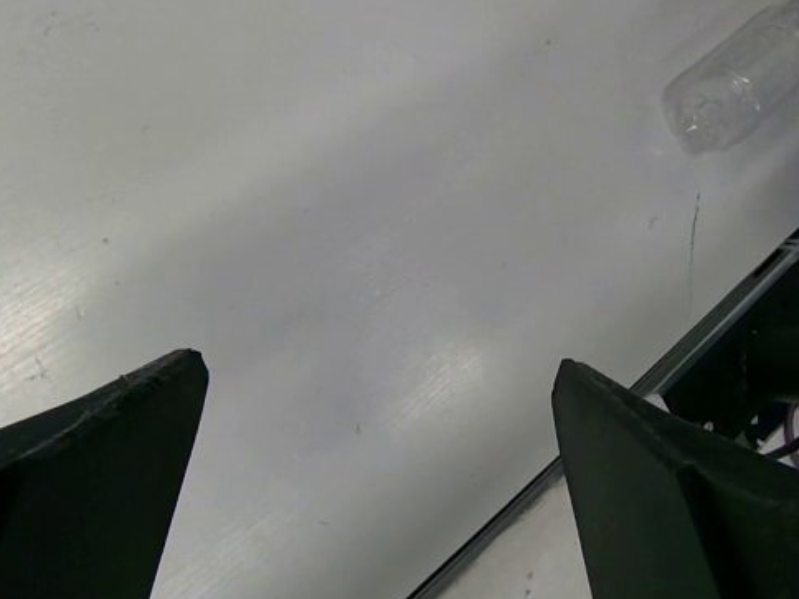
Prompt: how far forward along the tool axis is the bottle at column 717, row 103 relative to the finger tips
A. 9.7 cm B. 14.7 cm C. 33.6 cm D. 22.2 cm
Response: C

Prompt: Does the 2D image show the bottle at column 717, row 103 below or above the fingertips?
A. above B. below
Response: A

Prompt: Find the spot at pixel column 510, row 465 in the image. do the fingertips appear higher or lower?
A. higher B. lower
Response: A

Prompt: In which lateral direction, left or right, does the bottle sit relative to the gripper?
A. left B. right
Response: B

